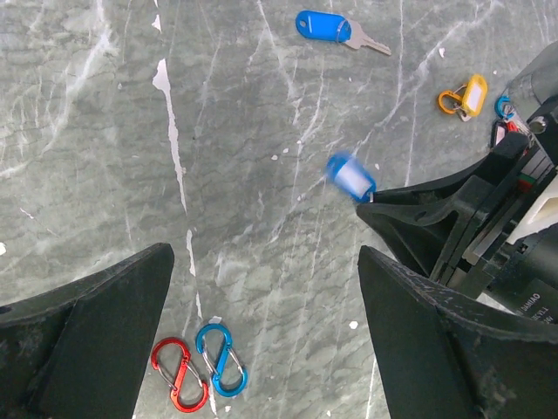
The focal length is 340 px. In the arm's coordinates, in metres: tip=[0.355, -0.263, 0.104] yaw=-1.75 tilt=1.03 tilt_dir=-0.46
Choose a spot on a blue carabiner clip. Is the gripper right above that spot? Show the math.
Blue carabiner clip: at (225, 351)
Where the gripper would land: (225, 251)
Error right in the image ≈ 0.000 m
Error up in the image ≈ -0.065 m
Image right, in the arm's axes = (cos(yaw), sin(yaw)) = (cos(-1.75), sin(-1.75)) = (-0.178, -0.984)
Image up, in the arm's axes = (-sin(yaw), cos(yaw)) = (0.984, -0.178)
Move = error right × image right + error up × image up = 0.000 × (-0.178, -0.984) + (-0.065) × (0.984, -0.178) = (-0.064, 0.012) m
New position = tip + move = (0.355, -0.263) + (-0.064, 0.012) = (0.291, -0.251) m
Length of the move = √((-0.064)² + 0.012²) = 0.065 m
Lined up (within 0.02 m)? 0.065 ≥ 0.02, so no
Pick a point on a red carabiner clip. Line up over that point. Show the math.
Red carabiner clip: at (175, 386)
Where the gripper would land: (225, 251)
Error right in the image ≈ -0.032 m
Error up in the image ≈ -0.084 m
Image right, in the arm's axes = (cos(yaw), sin(yaw)) = (cos(-1.75), sin(-1.75)) = (-0.178, -0.984)
Image up, in the arm's axes = (-sin(yaw), cos(yaw)) = (0.984, -0.178)
Move = error right × image right + error up × image up = -0.032 × (-0.178, -0.984) + (-0.084) × (0.984, -0.178) = (-0.077, 0.046) m
New position = tip + move = (0.355, -0.263) + (-0.077, 0.046) = (0.278, -0.217) m
Length of the move = √((-0.077)² + 0.046²) = 0.090 m
Already lined up (within 0.02 m)? 0.090 ≥ 0.02, so no
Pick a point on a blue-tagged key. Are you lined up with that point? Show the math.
Blue-tagged key: at (315, 25)
Where the gripper would land: (225, 251)
Error right in the image ≈ 0.064 m
Error up in the image ≈ 0.174 m
Image right, in the arm's axes = (cos(yaw), sin(yaw)) = (cos(-1.75), sin(-1.75)) = (-0.178, -0.984)
Image up, in the arm's axes = (-sin(yaw), cos(yaw)) = (0.984, -0.178)
Move = error right × image right + error up × image up = 0.064 × (-0.178, -0.984) + 0.174 × (0.984, -0.178) = (0.160, -0.094) m
New position = tip + move = (0.355, -0.263) + (0.160, -0.094) = (0.515, -0.357) m
Length of the move = √(0.160² + (-0.094)²) = 0.186 m
Lined up (within 0.02 m)? 0.186 ≥ 0.02, so no
